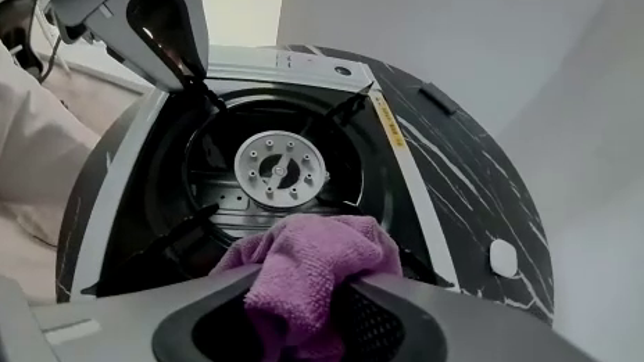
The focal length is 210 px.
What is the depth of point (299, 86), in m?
0.22
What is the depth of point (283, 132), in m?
0.17
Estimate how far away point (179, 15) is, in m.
0.15
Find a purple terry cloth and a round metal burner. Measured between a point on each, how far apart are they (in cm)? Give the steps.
Purple terry cloth: pixel (304, 346), depth ≈ 7.6 cm
Round metal burner: pixel (279, 168), depth ≈ 16.1 cm
Difference in the image plane ≈ 7.9 cm
Depth difference = 16.1 - 7.6 = 8.5 cm
Distance = √(difference in the image plane² + depth difference²) = √(7.9² + 8.5²) = 11.6 cm
